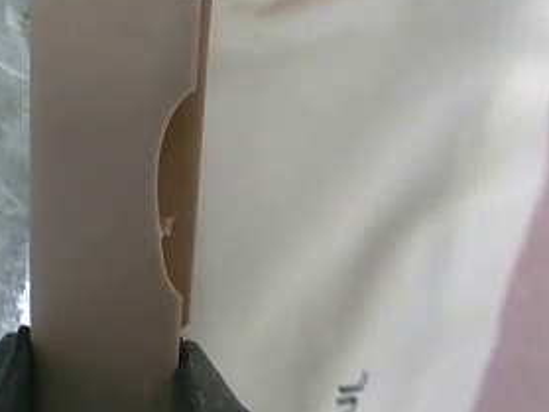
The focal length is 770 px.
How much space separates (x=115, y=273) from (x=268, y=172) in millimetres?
52

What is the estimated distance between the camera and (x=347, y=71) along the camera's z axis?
0.164 meters

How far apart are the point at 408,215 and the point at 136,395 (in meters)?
0.072

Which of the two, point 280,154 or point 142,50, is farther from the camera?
point 280,154

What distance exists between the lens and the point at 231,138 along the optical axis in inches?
6.42

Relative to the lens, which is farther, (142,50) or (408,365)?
(408,365)

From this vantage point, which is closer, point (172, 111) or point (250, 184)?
point (172, 111)

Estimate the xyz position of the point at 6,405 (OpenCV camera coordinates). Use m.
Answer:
(-0.036, 0.027, 0.100)

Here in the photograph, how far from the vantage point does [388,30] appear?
0.163m

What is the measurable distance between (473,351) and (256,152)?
0.065m

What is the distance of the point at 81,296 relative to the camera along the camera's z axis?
0.407 feet

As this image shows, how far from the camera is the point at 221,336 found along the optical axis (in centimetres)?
16.9

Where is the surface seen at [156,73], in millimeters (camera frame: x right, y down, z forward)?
(-18, -20, 116)

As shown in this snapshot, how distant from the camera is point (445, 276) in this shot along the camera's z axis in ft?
0.566

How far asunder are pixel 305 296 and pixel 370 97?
0.044 meters

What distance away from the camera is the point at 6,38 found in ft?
0.506

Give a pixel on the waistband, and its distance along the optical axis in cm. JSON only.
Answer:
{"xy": [380, 180], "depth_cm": 16.8}

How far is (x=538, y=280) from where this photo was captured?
175 millimetres

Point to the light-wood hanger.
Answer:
[105, 239]
